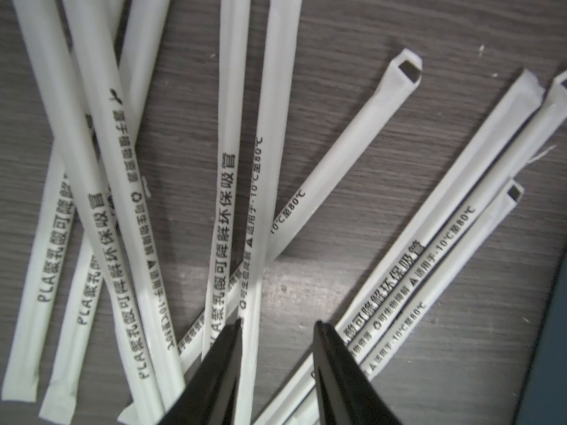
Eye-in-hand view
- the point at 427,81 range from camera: 4.2 in
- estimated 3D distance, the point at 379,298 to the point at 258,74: 4.6 in
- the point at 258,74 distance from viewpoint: 3.9 in
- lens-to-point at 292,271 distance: 4.9 in
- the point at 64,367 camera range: 4.8 in
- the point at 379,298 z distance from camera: 5.0 in
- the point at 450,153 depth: 4.5 in
